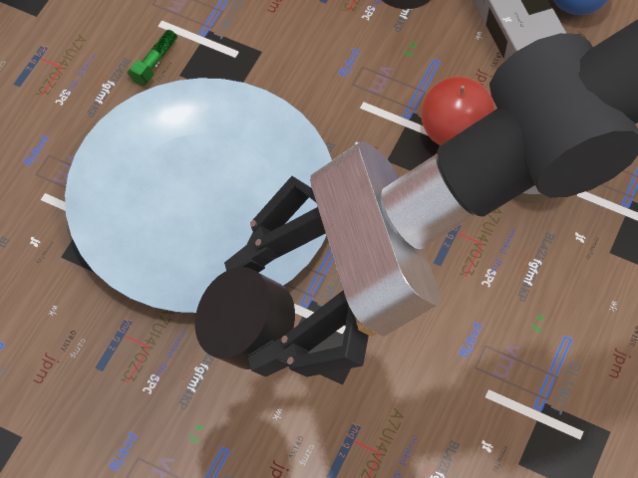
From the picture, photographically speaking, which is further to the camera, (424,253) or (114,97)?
(114,97)

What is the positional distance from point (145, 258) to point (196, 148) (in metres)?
0.110

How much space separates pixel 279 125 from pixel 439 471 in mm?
316

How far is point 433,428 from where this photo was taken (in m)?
0.983

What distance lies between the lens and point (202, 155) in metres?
1.089

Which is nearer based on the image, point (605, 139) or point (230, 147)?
point (605, 139)

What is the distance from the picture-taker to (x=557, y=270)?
1.046 m

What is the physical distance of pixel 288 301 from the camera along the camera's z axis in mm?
820

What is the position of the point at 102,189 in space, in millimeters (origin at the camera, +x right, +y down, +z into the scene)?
(-175, -40, 1066)

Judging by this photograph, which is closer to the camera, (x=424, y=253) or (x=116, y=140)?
(x=424, y=253)

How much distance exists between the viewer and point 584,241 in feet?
3.471

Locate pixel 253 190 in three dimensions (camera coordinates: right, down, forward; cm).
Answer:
(-5.3, -3.9, 107.4)

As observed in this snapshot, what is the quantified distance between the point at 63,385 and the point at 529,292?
36.6 centimetres

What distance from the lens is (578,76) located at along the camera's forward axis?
0.712 metres

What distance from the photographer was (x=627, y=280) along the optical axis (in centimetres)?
104.2

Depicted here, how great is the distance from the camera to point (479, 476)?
0.966 m

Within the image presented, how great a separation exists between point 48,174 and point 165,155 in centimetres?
9.7
